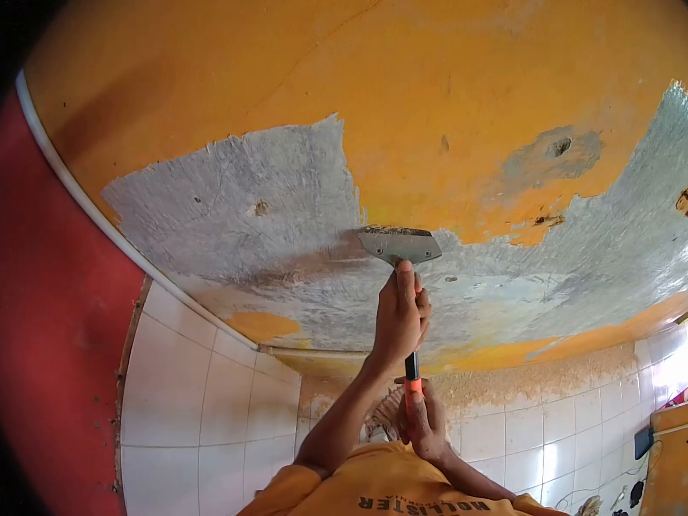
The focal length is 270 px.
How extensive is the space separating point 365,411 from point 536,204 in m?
0.36

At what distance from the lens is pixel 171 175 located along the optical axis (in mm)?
267

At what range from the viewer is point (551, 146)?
0.18 meters

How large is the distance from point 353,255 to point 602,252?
0.46 meters

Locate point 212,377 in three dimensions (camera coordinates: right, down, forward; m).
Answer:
(-0.415, 0.355, 0.681)

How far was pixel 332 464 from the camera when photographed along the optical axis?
0.32 metres

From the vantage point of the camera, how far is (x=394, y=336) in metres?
0.30

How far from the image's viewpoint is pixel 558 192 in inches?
9.00

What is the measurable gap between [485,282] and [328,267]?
0.925 ft

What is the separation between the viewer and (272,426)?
41.45 inches

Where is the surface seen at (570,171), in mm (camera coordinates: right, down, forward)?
(244, -100, 200)

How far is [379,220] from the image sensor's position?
323mm

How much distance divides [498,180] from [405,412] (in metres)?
0.34

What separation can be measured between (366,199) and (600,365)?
7.379 feet

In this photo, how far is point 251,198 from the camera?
303mm

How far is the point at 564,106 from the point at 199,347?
0.90 metres

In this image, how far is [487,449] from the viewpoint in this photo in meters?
1.09

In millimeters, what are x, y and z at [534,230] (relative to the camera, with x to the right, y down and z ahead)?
(257, -41, 292)
